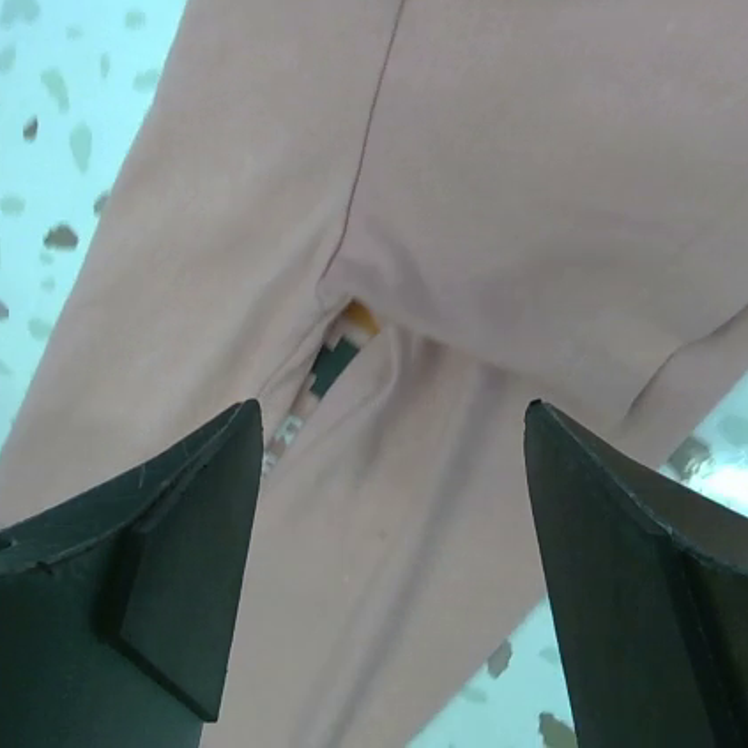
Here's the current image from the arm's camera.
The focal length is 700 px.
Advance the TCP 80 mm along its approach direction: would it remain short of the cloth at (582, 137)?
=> Yes
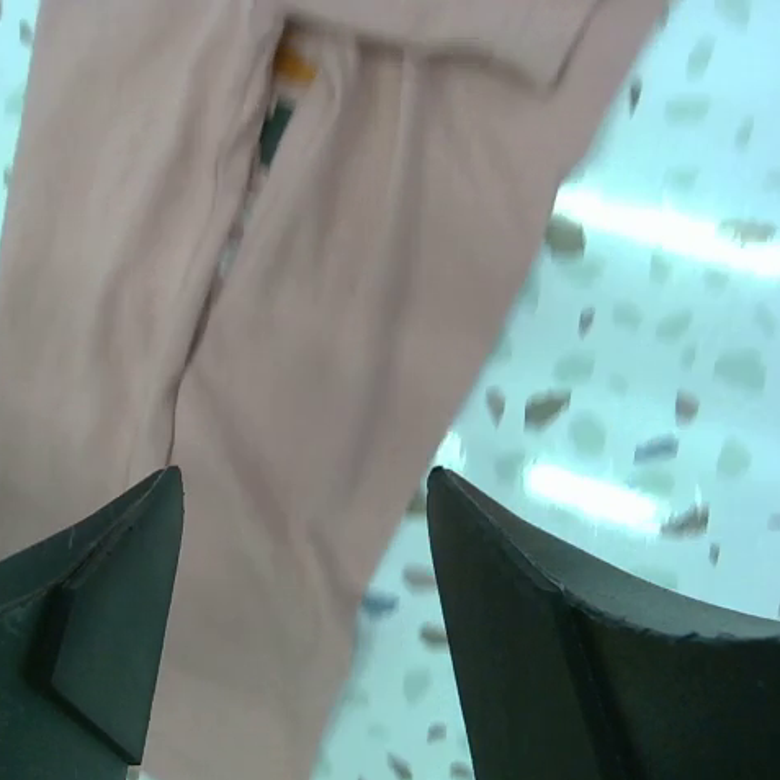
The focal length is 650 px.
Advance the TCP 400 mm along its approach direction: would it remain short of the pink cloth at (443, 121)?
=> No
